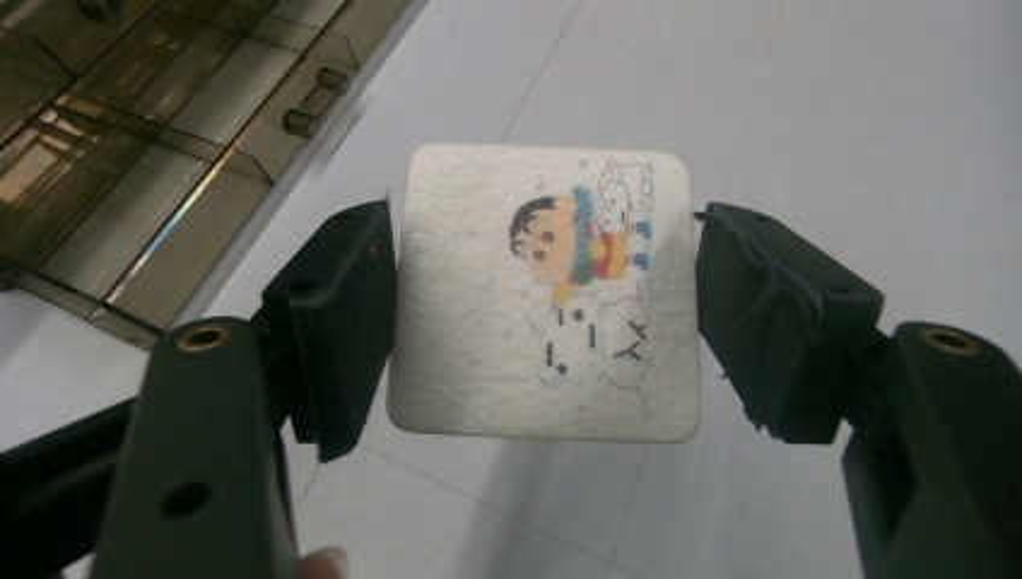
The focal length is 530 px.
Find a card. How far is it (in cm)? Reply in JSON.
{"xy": [548, 343], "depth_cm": 9.5}
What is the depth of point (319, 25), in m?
0.264
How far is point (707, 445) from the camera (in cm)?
16.0
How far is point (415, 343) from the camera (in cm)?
9.6
